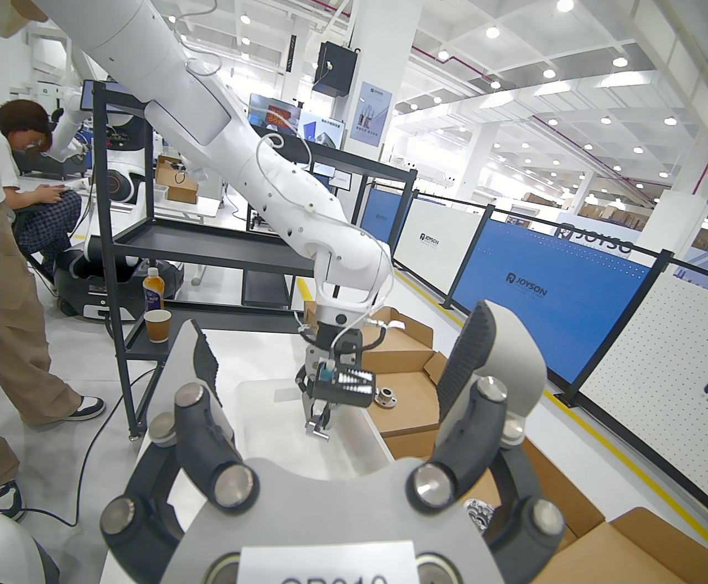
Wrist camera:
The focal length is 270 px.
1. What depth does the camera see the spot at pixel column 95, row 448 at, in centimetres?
102.2
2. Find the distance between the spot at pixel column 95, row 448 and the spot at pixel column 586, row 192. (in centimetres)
830.5
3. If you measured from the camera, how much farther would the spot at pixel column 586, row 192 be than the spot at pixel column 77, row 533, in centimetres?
475.8
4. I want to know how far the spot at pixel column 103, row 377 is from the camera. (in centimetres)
130.4
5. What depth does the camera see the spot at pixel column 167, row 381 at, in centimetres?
8.7
